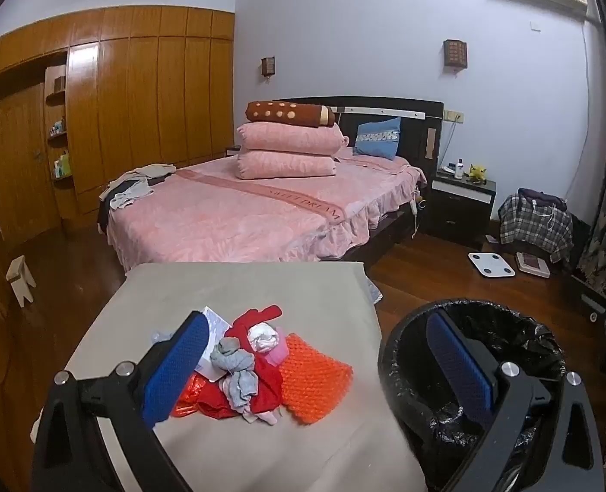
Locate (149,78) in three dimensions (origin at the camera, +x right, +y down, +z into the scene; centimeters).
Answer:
(-185.5, -194.8, 228.2)

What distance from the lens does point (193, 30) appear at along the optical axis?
236.5 cm

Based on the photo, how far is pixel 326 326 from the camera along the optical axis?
0.451 meters

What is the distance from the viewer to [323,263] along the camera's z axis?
0.634 m

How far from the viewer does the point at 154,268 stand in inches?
24.36

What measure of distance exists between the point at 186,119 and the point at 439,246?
321.7cm

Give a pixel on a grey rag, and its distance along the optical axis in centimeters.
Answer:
(237, 362), 28.1 centimeters

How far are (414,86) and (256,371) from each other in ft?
7.728

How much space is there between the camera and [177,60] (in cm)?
243.2

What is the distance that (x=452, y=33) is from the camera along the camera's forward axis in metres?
1.381

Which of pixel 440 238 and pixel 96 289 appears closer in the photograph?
pixel 96 289

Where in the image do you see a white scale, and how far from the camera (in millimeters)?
[492,265], 1436 millimeters

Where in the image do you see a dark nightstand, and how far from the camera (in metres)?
(461, 204), 1.610 metres

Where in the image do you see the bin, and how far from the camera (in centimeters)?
(525, 343), 33.8 centimeters

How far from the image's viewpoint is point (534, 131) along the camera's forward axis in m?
1.291

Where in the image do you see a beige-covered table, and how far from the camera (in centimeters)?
[274,455], 24.5 centimeters

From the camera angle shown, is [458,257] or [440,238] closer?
[458,257]

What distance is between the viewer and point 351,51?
2026 millimetres

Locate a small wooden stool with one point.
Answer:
[21,278]

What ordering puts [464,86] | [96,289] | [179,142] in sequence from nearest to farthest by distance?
[96,289] < [464,86] < [179,142]

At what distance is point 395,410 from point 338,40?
287.5 centimetres

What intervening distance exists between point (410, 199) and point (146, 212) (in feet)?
5.234

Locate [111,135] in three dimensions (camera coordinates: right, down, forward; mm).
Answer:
(-2182, -1220, 2217)
